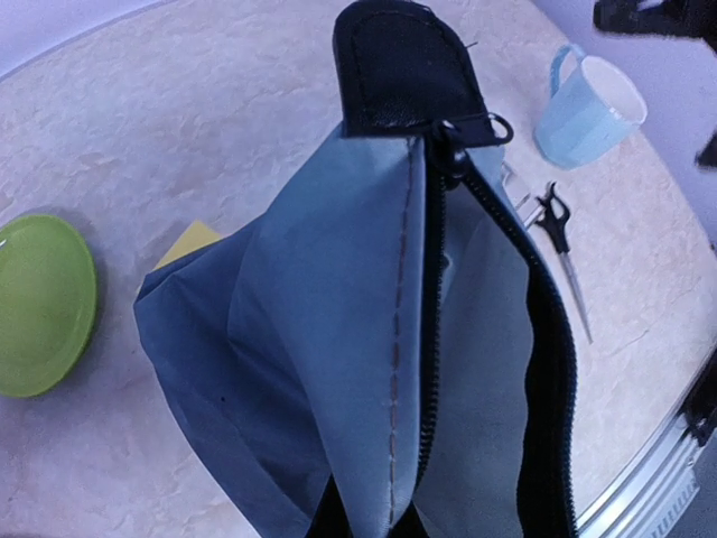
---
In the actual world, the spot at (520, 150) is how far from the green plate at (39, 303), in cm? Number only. 47.5
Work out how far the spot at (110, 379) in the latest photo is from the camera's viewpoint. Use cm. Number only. 24.8
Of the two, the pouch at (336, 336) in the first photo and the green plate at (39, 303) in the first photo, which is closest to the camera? pouch
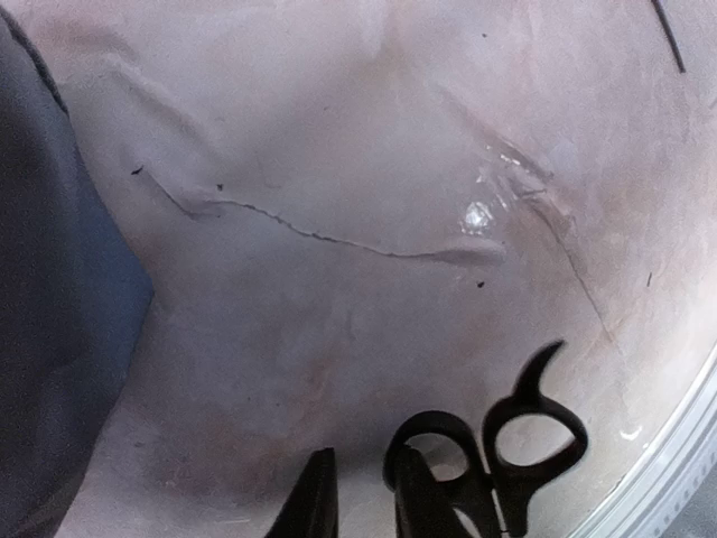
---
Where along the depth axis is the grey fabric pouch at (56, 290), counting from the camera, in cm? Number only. 6.4
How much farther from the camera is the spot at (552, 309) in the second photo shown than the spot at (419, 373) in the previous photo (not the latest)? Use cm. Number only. 3.5
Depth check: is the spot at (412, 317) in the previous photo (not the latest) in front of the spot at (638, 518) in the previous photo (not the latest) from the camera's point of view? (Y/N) Y.
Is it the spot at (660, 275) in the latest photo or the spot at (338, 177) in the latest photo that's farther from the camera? spot at (660, 275) in the latest photo
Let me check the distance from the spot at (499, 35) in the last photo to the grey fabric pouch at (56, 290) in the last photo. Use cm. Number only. 12.0
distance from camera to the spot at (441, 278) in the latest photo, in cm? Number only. 9.4
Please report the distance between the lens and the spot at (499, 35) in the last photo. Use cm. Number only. 8.6
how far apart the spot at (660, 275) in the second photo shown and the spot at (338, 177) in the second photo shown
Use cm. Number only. 12.5
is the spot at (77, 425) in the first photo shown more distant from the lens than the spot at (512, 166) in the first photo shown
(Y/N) N.
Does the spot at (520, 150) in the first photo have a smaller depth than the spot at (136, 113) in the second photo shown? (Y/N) N.
